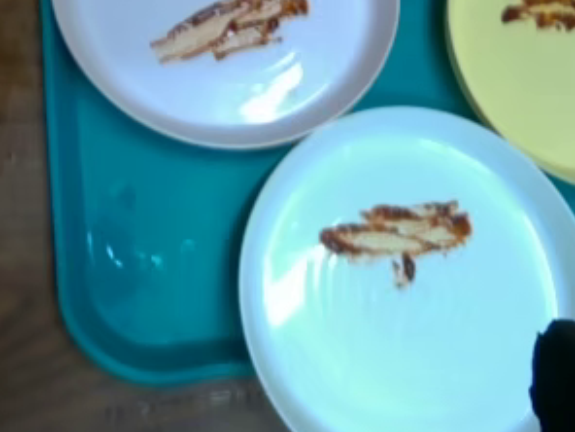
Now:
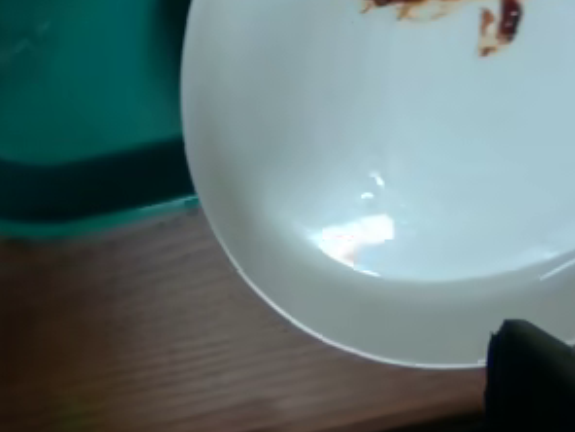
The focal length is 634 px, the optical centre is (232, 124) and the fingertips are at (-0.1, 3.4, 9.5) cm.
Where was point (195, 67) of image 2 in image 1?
[242, 274]
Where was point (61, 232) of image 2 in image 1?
[156, 382]
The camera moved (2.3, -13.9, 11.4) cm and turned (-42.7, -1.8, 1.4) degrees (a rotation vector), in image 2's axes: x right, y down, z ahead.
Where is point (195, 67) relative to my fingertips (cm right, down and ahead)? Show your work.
In image 1: (242, 274)
Lens distortion: small
With the camera's turn undone = (242, 274) rotated by (42.7, 1.8, -1.4) degrees = (263, -234)
Disparity in y = -234 - 67 = -301 px
Pixels from centre = -234 - 124 = -358 px
Depth = (focal length · move down - pixels from centre · move ahead) / disparity = (634 · (-13.9) - (-358) · 11.4) / (-301) = (-8812.6 - (-4081.2)) / (-301) = -4731.4 / (-301) = 15.7 cm
Right of the camera = (x - centre x) · depth / focal length = (195 - 232) · 15.7 / 634 = -0.9 cm
Down from the camera = (y - centre y) · depth / focal length = (67 - 124) · 15.7 / 634 = -1.4 cm
From the fingertips = (right, down, depth) - fingertips = (-0.9, -1.4, 15.7) - (-0.1, 3.4, 9.5) = (-0.8, -4.8, 6.2) cm
Would the fingertips close on that exact spot? no
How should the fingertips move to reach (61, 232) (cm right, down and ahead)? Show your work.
In image 1: (156, 382)
Lens distortion: small
With the camera's turn undone = (156, 382) rotated by (42.7, 1.8, -1.4) degrees = (178, -112)
Disparity in y = -112 - 232 = -344 px
Pixels from centre = -112 - 124 = -236 px
Depth = (focal length · move down - pixels from centre · move ahead) / disparity = (634 · (-13.9) - (-236) · 11.4) / (-344) = (-8812.6 - (-2690.4)) / (-344) = -6122.2 / (-344) = 17.8 cm
Right of the camera = (x - centre x) · depth / focal length = (61 - 232) · 17.8 / 634 = -4.8 cm
Down from the camera = (y - centre y) · depth / focal length = (232 - 124) · 17.8 / 634 = 3.0 cm
From the fingertips = (right, down, depth) - fingertips = (-4.8, 3.0, 17.8) - (-0.1, 3.4, 9.5) = (-4.7, -0.4, 8.3) cm
Would the fingertips close on that exact spot? no
